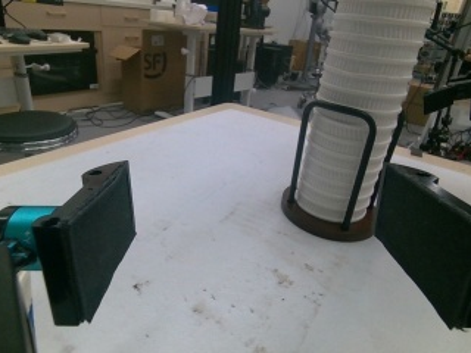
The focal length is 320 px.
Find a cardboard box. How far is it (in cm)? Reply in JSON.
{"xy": [152, 62], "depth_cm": 248.6}
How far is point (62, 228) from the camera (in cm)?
6.3
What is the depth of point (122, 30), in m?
2.70
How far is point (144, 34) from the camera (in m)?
2.36
